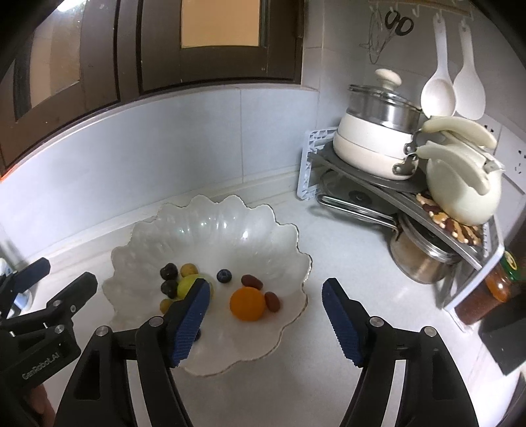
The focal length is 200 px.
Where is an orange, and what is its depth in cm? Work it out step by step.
Location: (247, 301)
Edge pixels: (229, 303), (265, 303)
Size in pixels = 265 - 229 = 36 px
True size: about 4.4 cm
Distance = focal length * true size / size in pixels = 200 * 4.4 / 36 = 24.4 cm
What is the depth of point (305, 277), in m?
0.23
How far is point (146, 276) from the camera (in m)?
0.27
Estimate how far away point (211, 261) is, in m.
0.32
